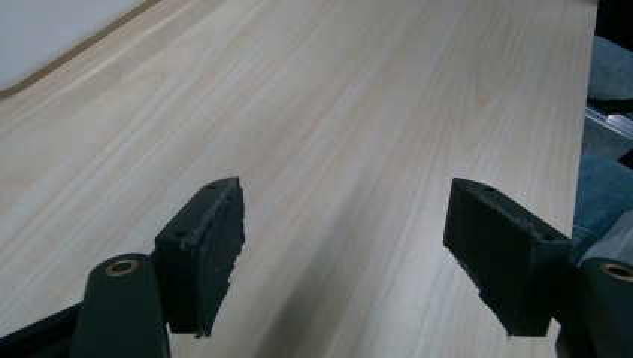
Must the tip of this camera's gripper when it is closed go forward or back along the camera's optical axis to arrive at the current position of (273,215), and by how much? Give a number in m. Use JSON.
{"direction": "forward", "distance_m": 0.038}

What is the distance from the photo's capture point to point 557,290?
6.9 centimetres

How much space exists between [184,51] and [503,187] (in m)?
0.198

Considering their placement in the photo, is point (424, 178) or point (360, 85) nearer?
point (424, 178)

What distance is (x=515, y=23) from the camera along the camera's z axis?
0.258m

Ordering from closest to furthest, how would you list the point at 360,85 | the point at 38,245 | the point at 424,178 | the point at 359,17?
the point at 38,245 → the point at 424,178 → the point at 360,85 → the point at 359,17

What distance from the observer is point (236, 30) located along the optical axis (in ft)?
0.662

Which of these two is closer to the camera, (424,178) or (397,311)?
(397,311)

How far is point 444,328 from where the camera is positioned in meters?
0.138

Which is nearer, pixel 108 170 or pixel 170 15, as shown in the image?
pixel 108 170

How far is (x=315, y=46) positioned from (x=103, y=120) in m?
0.128

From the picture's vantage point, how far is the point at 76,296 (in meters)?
0.123

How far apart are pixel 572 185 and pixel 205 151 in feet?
0.679

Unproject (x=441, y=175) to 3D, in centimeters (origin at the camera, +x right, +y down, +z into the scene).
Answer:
(6.9, -0.2, 17.6)

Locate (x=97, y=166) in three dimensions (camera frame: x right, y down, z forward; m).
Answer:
(-0.100, -0.006, 0.147)

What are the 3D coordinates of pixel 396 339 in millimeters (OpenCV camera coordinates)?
(34, 67, 134)

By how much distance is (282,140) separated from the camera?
0.170 metres

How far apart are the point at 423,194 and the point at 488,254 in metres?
0.088

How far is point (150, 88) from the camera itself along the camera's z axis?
17.1 centimetres

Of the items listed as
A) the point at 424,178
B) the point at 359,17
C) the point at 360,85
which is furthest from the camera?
the point at 359,17

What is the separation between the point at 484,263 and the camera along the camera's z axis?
8.3cm

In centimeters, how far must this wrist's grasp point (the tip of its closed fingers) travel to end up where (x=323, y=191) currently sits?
4.8

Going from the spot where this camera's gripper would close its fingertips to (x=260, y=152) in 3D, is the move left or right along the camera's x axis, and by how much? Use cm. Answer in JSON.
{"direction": "left", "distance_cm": 3.8}

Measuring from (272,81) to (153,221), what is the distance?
100 millimetres

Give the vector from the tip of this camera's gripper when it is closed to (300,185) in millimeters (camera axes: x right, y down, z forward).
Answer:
(-18, -3, 47)

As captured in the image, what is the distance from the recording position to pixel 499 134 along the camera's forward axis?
19.7cm

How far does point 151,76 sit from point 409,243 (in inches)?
6.34
